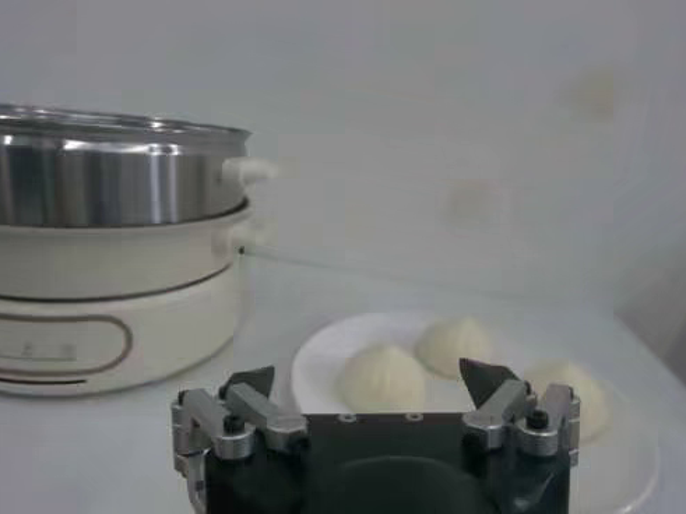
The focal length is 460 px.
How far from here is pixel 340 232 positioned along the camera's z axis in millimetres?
767

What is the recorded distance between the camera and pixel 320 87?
72.8 cm

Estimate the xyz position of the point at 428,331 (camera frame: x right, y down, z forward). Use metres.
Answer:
(0.098, 0.086, 0.527)

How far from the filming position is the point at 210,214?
15.79 inches

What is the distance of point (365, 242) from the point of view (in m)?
0.76

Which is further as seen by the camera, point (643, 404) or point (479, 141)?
point (479, 141)

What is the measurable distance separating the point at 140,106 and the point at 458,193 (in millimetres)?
551

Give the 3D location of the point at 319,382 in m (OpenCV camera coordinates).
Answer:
(-0.022, 0.115, 0.421)

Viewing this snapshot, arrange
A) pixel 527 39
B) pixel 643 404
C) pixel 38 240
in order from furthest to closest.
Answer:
pixel 527 39 > pixel 643 404 > pixel 38 240

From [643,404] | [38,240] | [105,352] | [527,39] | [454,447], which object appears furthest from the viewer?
[527,39]

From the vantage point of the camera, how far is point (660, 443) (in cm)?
40.5

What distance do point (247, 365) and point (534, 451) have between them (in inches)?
14.25

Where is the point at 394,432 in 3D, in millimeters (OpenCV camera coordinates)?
(18, 59, 155)

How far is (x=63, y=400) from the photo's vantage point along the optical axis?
38.9 cm

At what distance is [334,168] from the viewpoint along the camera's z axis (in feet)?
2.44

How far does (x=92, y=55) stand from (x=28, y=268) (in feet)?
1.94

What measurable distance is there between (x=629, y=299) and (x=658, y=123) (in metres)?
0.27

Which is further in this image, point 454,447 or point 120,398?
point 120,398

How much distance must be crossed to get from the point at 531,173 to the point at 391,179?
0.21 m

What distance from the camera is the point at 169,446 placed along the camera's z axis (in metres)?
0.35

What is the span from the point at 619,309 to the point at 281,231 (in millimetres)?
562

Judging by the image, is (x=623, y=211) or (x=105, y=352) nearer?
(x=105, y=352)

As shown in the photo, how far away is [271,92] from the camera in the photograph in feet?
2.44
